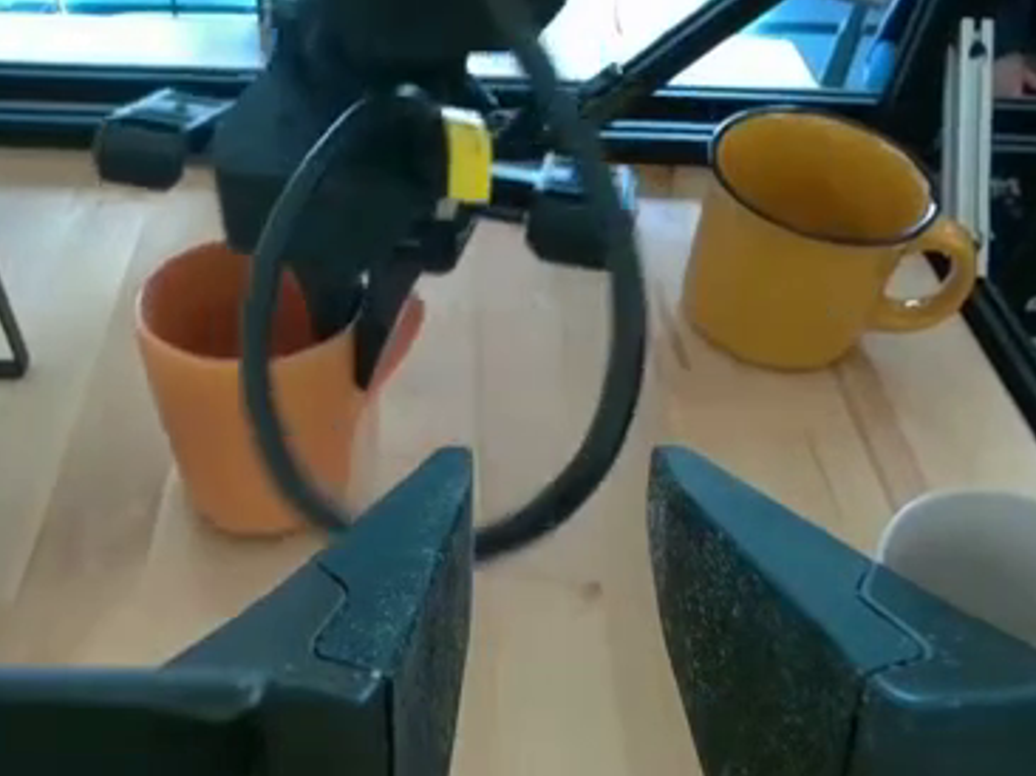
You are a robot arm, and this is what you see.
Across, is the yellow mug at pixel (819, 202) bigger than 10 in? no
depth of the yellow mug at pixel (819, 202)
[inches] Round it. 19 in
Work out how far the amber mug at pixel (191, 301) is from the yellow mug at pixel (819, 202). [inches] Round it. 13 in
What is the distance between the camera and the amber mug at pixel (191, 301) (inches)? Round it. 14 in
